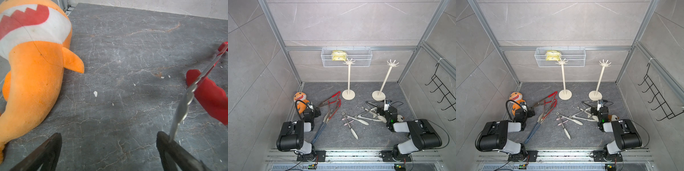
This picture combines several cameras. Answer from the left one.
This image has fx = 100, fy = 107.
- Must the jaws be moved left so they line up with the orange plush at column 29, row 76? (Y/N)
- Y.
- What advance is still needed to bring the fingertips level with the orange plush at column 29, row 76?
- 1.9 inches.
